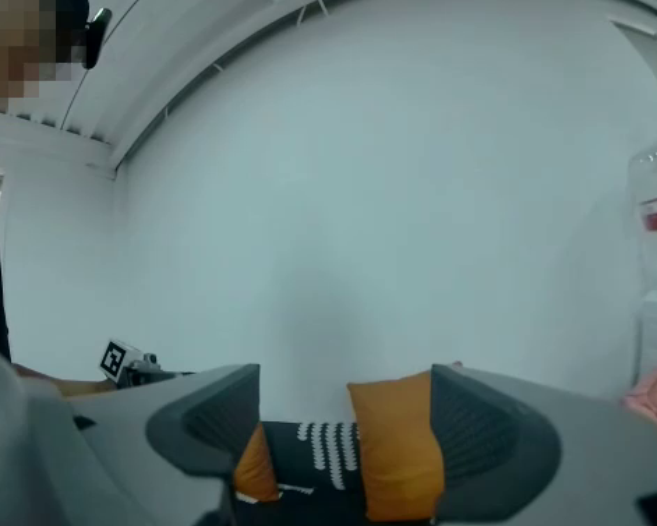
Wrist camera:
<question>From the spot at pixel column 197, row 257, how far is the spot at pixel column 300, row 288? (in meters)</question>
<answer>0.61 m.</answer>
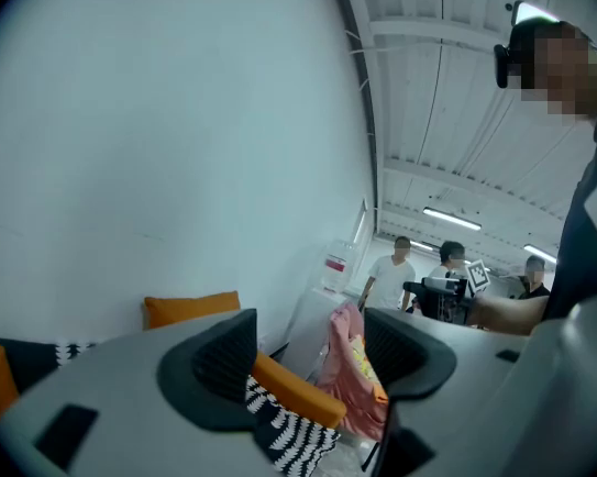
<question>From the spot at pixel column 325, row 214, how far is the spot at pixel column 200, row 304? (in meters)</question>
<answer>1.11 m.</answer>
